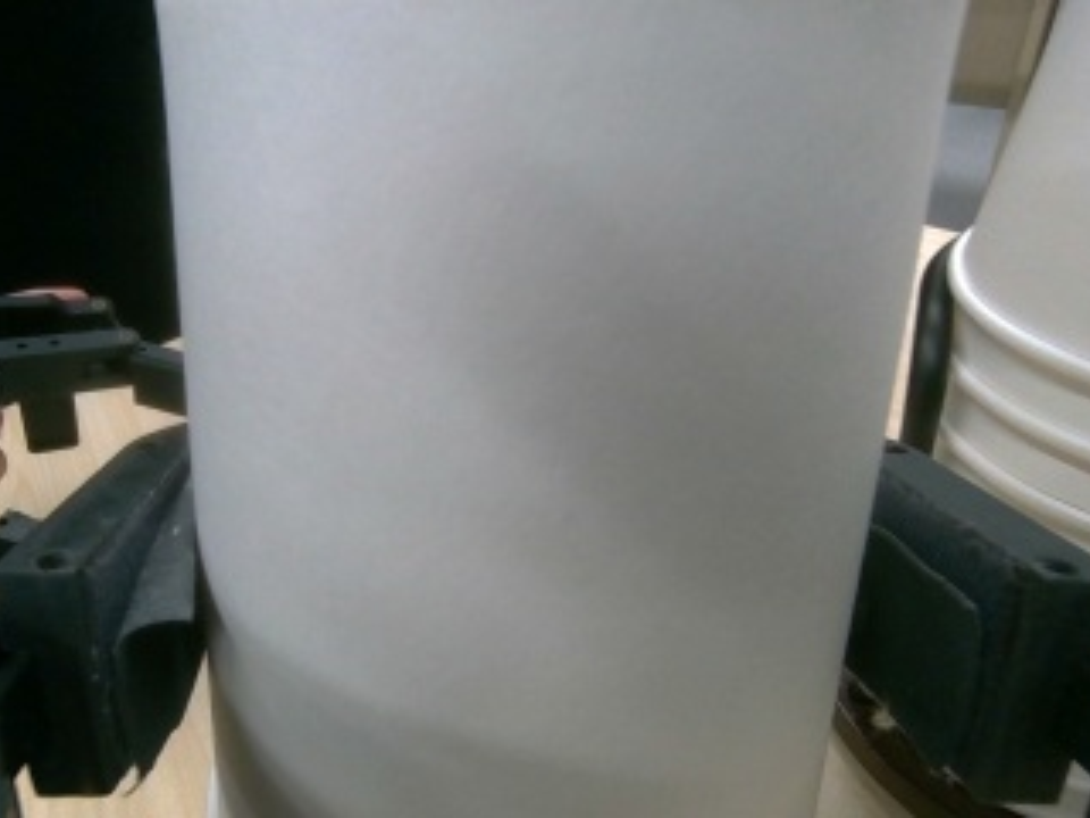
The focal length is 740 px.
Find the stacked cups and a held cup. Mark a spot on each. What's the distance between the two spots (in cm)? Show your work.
Stacked cups: at (1061, 342), depth ≈ 12.8 cm
Held cup: at (550, 393), depth ≈ 5.0 cm
Difference across the image ≈ 10.1 cm
Depth difference = 12.8 - 5.0 = 7.8 cm
Total distance = √(difference across the image² + depth difference²) = √(10.1² + 7.8²) = 12.8 cm
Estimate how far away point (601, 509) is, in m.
0.053
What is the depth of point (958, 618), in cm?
6.9
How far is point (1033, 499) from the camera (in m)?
0.138
